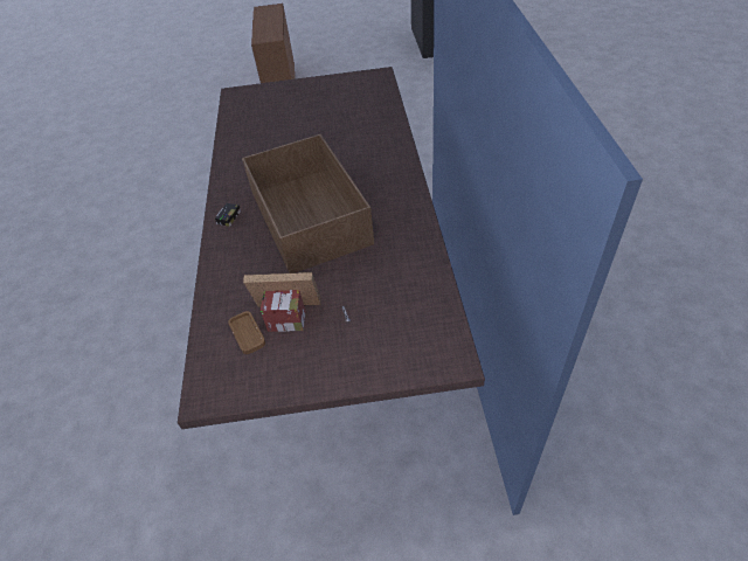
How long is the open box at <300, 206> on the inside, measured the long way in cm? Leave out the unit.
31.3

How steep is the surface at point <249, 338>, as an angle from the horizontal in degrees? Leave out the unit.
1

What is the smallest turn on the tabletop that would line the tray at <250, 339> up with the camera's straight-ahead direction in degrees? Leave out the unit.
25

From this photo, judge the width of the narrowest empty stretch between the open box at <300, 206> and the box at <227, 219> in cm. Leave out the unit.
4.5

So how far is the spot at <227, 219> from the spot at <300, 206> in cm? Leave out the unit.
18.4

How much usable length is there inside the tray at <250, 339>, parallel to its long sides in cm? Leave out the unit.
8.9

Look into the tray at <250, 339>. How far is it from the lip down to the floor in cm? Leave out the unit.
0.8

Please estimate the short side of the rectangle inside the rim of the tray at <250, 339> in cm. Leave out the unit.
4.1

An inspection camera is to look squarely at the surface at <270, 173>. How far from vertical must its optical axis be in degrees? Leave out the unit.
90

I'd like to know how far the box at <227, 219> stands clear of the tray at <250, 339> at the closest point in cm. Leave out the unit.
29.5

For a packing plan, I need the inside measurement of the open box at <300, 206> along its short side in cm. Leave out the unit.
19.9

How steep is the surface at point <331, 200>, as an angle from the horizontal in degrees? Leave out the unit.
0

